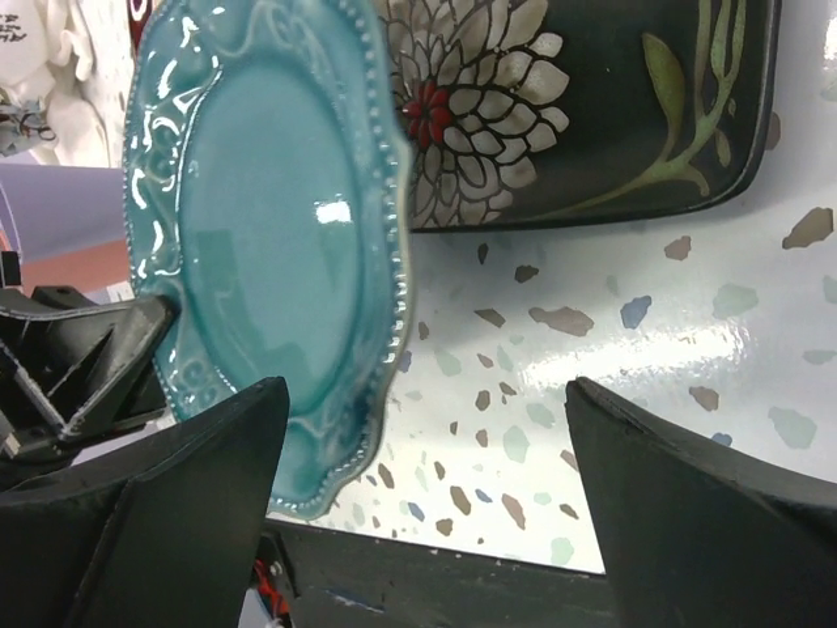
Does the direction the gripper faces take it within 40 millimetres of the blue-patterned plate at (266, 162)? Answer: No.
Checking: how far is the dark floral square plate at (551, 111) from my camera right now? Answer: Approximately 188 millimetres.
Please report the left/right offset of the dark floral square plate at (551, 111) from the gripper. Answer: Right: 46 millimetres.
Going 200 millimetres along the direction the fingers point: short of the blue-patterned plate at (266, 162) still? Answer: No.
